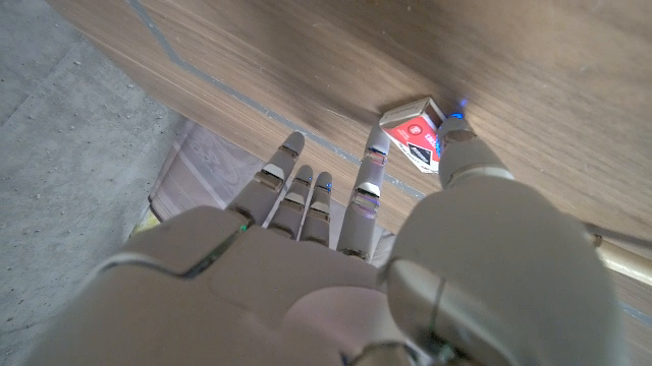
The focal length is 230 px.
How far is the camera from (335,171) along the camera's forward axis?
316mm

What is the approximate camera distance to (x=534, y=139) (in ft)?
0.379

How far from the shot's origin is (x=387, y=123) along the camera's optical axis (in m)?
0.141

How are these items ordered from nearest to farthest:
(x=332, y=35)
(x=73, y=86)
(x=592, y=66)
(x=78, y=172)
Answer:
(x=592, y=66) < (x=332, y=35) < (x=73, y=86) < (x=78, y=172)

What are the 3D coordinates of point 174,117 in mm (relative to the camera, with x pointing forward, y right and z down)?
(580, -398, -174)

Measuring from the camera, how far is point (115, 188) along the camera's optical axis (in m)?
0.518

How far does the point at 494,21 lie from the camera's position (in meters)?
0.082

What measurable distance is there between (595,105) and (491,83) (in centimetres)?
3.7

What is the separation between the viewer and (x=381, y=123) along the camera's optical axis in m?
0.146

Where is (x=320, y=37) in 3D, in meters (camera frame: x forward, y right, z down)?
(0.126, -0.005, -0.079)

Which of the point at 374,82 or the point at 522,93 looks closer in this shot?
the point at 522,93

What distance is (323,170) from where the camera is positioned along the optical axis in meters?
0.337

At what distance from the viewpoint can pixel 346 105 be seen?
0.551 feet

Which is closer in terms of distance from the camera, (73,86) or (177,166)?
(73,86)

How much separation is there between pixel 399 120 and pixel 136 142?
615 mm

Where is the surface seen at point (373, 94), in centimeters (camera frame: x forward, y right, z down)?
(14.4, 2.7, -5.7)

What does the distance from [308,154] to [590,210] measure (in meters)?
0.259

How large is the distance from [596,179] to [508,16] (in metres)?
0.100

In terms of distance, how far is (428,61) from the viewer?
107 millimetres

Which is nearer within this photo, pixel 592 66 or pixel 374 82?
pixel 592 66

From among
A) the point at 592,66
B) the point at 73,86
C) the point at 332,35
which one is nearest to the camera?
the point at 592,66

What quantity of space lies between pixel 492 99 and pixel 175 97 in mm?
453

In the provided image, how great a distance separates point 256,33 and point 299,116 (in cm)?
8.2
